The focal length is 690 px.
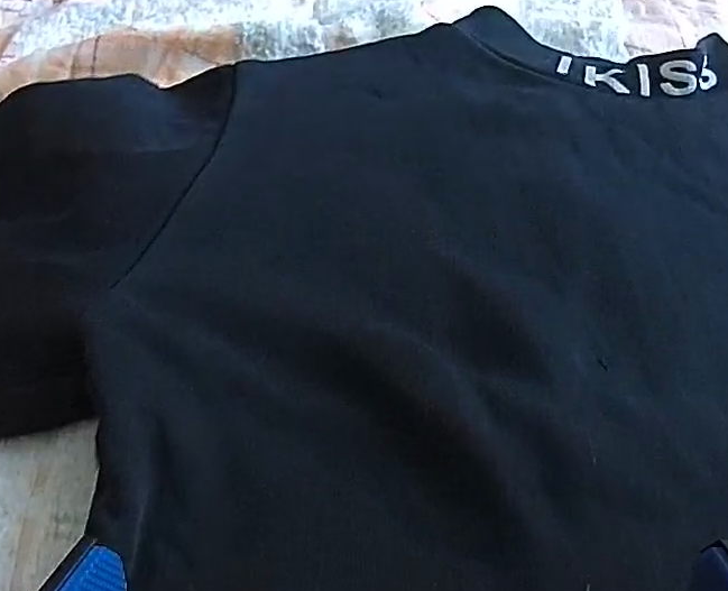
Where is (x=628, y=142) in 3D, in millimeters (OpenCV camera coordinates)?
(115, -69, 284)

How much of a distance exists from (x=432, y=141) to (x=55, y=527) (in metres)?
0.198

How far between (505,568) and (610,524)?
1.36 inches

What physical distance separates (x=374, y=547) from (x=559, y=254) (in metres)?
0.128

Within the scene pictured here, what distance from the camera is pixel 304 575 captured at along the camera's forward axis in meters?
0.165

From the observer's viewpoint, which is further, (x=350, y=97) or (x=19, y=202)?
(x=350, y=97)

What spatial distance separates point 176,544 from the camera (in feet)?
0.546

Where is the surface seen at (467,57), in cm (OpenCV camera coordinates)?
(4.6, -11.1, 30.5)

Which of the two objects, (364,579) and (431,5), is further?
(431,5)

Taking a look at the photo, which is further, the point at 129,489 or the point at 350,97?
the point at 350,97

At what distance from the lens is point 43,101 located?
0.832 ft

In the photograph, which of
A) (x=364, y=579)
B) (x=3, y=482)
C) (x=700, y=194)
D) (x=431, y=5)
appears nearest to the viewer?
(x=364, y=579)

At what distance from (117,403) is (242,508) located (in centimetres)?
4.5

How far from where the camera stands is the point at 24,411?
0.202 metres

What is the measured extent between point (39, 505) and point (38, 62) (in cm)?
22.1

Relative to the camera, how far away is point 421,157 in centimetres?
26.6

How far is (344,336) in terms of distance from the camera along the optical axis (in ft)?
0.698

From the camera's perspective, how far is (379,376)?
205 mm

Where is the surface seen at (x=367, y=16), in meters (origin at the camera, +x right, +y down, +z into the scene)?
(0.000, -0.146, 0.340)

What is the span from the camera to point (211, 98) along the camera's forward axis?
28.7 centimetres

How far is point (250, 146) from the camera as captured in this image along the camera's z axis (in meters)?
0.264

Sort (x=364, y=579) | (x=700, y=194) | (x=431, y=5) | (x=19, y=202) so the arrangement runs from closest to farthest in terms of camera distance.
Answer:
(x=364, y=579) < (x=19, y=202) < (x=700, y=194) < (x=431, y=5)
